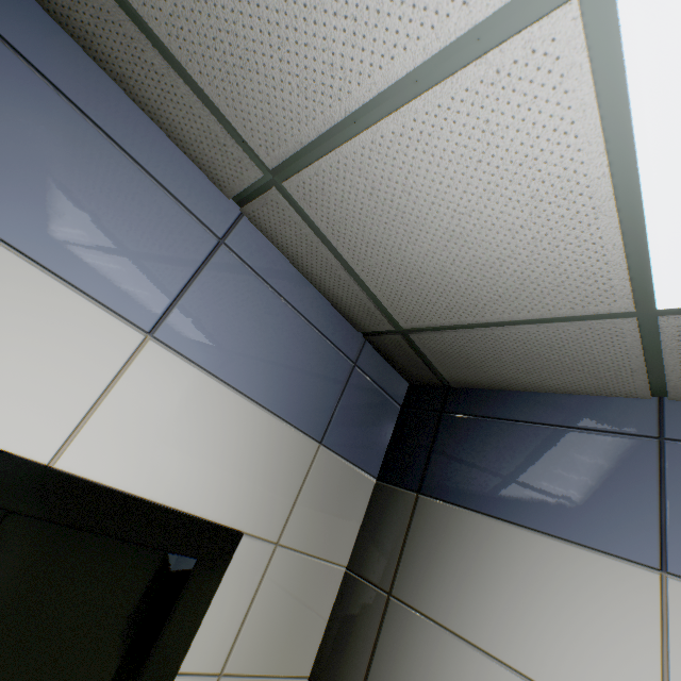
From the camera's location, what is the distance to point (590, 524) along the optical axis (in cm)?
140

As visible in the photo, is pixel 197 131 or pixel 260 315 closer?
pixel 197 131

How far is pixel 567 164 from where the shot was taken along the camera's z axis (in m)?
0.87

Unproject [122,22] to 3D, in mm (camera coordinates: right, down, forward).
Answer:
(-650, -948, 1017)

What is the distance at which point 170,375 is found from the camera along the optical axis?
1.31 m

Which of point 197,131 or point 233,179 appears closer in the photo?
point 197,131

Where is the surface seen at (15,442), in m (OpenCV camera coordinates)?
(-0.95, 0.30, 1.00)

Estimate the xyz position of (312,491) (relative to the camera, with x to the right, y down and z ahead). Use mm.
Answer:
(-147, 782, 1770)

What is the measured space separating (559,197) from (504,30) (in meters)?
0.43

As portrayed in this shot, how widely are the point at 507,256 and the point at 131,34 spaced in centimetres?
138

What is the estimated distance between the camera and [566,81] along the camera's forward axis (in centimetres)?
74

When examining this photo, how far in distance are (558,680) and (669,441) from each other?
39.3 inches

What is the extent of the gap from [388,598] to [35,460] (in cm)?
162

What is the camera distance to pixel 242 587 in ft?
4.84

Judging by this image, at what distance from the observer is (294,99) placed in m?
1.01

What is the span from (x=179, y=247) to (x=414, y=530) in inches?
70.1

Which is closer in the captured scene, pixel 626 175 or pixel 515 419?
pixel 626 175

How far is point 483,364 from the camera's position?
1.82 metres

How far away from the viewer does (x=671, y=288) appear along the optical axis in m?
1.04

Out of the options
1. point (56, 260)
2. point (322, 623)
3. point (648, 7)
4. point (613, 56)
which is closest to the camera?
point (648, 7)

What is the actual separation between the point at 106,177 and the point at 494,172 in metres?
1.27

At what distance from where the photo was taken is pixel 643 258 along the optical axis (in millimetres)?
1009

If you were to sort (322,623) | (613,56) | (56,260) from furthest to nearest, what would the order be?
(322,623)
(56,260)
(613,56)
